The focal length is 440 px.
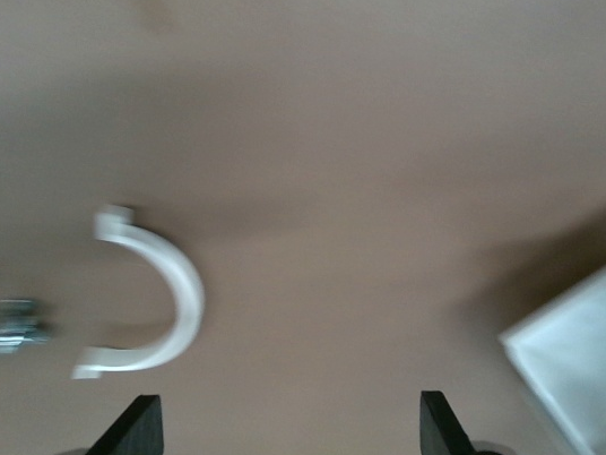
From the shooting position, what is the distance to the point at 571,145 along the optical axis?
0.399 m

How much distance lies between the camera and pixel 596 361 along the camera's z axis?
0.489 metres

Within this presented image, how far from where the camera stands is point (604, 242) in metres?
0.448

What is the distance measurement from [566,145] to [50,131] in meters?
0.455

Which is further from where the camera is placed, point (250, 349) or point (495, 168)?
point (250, 349)

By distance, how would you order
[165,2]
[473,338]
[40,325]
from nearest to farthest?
1. [165,2]
2. [40,325]
3. [473,338]

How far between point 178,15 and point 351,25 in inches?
5.21

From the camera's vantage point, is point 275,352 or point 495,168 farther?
point 275,352

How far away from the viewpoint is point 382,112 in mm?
376

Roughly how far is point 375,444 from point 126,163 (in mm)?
452

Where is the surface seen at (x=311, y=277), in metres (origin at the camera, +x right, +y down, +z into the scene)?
(0.009, 0.051, 0.443)

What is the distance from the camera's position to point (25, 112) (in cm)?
36.0

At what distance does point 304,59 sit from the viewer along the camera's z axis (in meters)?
0.355

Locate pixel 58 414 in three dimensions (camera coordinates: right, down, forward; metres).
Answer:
(-0.277, 0.212, 0.499)

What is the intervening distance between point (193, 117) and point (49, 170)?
133 mm

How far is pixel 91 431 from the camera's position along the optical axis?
514 millimetres

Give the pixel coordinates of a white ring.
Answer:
(190,298)

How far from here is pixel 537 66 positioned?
1.205 feet
